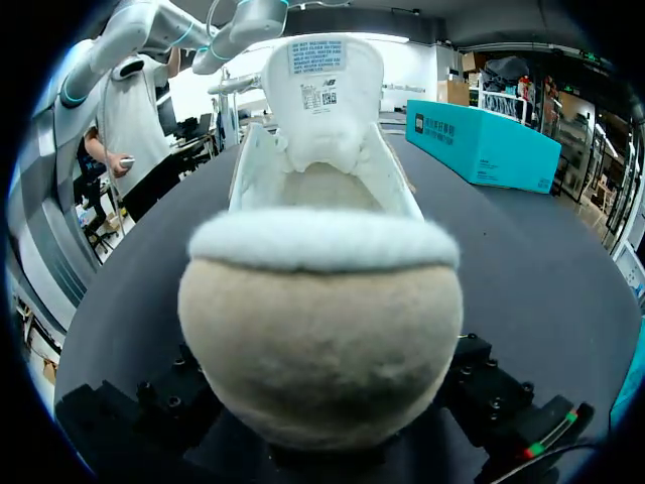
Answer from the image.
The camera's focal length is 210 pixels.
Q1. Distance from camera to the spot at pixel (x=206, y=137) minus distance to the beige-and-white running shoe located at (x=320, y=333): what is it?
A1. Roughly 1.51 metres.

Q2. does the spot at pixel (x=473, y=344) sit further than 0.11 metres away from the lens
Reply YES or NO.
A2. NO.

Q3. Along the viewing direction, how far away is the spot at pixel (x=256, y=105)?
A3. Roughly 3.34 metres.

Q4. Quick one: the spot at pixel (x=484, y=112) or the spot at pixel (x=516, y=293), which is farther out from the camera?
A4. The spot at pixel (x=484, y=112).

Q5. Is the spot at pixel (x=331, y=367) at a shallower depth than the spot at pixel (x=182, y=111)? Reply YES or NO.
A5. YES.

